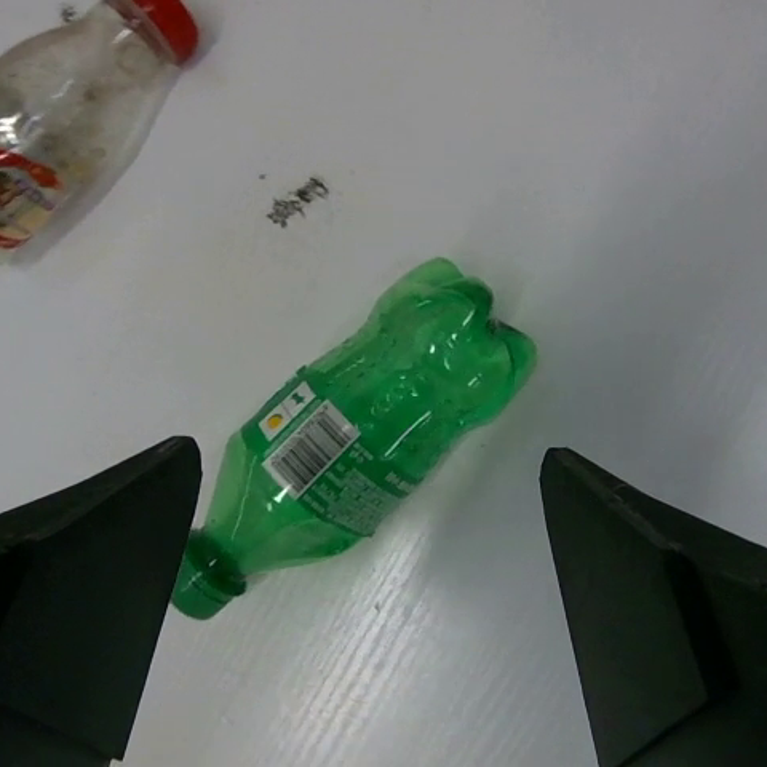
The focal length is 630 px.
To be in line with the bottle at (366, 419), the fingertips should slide 0.3 centimeters left.
